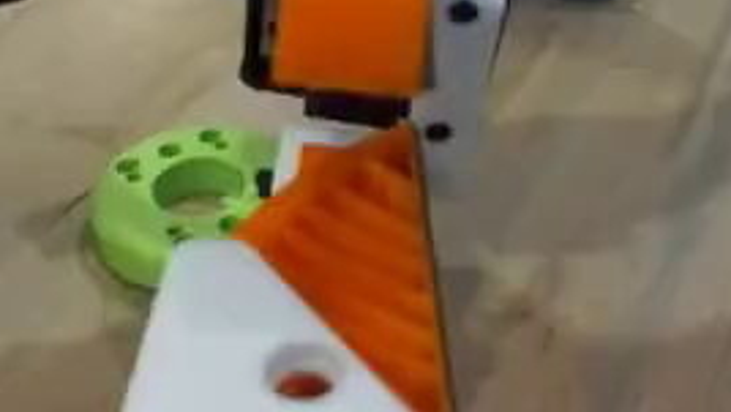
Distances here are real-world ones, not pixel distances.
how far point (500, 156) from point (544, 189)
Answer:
29 millimeters
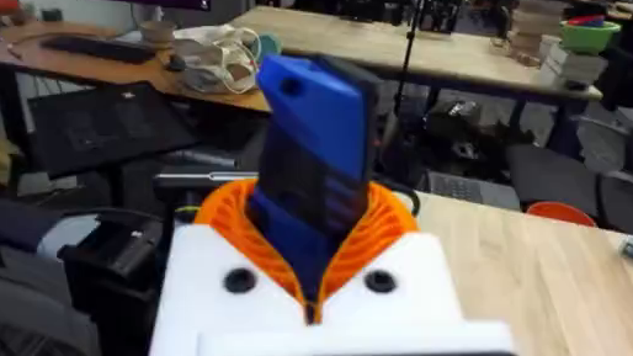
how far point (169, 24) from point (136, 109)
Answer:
894 millimeters
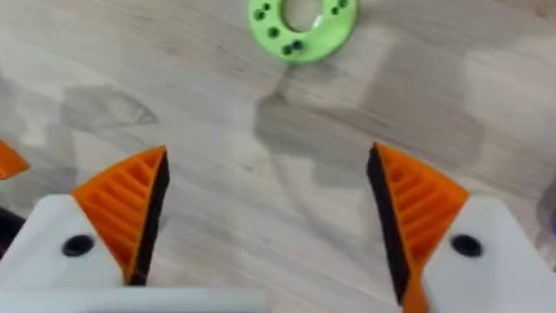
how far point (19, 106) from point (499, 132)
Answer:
467 millimeters
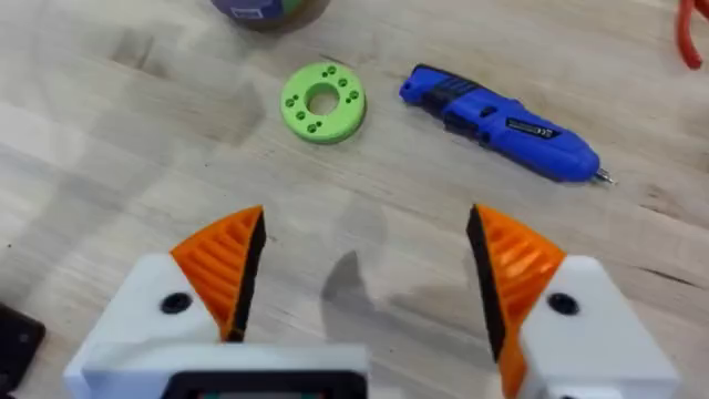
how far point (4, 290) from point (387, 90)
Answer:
460 millimeters
